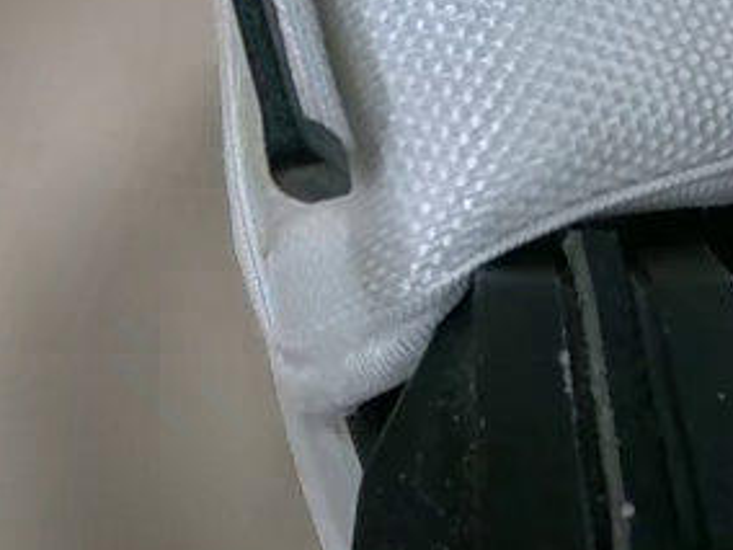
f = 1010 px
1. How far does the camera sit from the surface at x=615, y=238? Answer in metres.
I'd say 0.076m.
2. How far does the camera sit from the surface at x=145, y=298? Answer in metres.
I'd say 0.126m.
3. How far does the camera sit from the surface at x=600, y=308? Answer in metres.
I'd say 0.069m.
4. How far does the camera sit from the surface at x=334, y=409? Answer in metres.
I'd say 0.090m.
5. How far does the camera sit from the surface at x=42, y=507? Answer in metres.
I'd say 0.118m.
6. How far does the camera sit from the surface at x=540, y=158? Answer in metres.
I'd say 0.078m.
